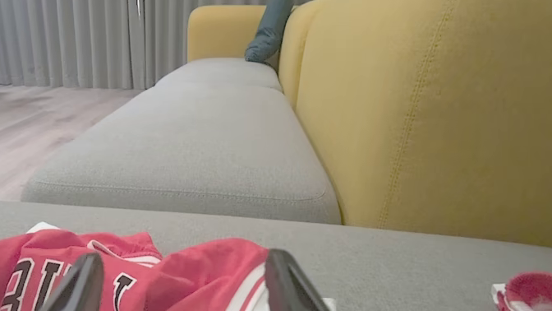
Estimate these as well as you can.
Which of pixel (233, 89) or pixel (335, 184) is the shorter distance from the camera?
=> Pixel (335, 184)
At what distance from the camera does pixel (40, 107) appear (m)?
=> 2.79 m
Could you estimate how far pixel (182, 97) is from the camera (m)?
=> 1.28 m
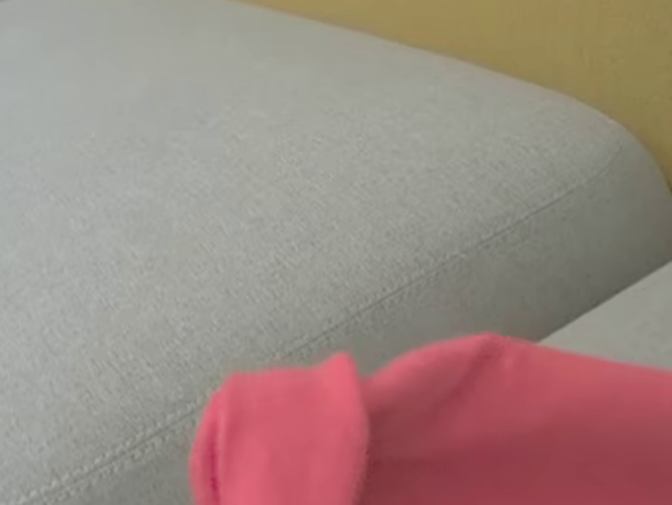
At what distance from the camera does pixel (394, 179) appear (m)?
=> 0.52 m
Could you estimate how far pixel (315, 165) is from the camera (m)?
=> 0.55 m
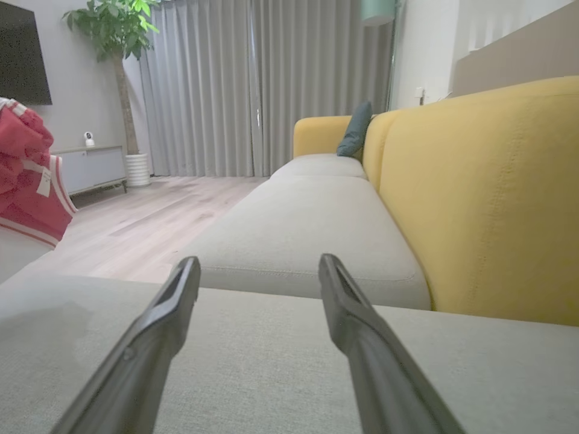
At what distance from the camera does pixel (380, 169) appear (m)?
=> 1.60 m
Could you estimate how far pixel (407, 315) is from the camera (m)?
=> 0.40 m
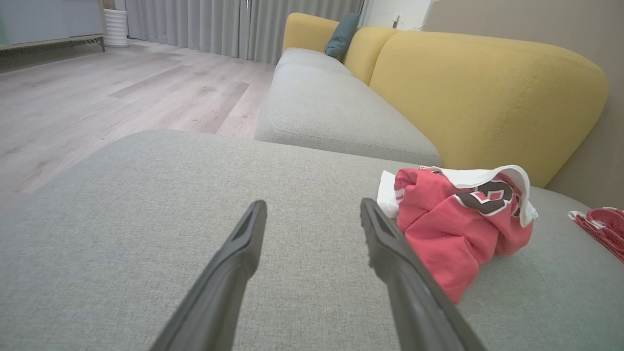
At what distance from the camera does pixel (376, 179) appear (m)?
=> 0.40 m
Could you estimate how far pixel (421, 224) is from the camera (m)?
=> 0.24 m
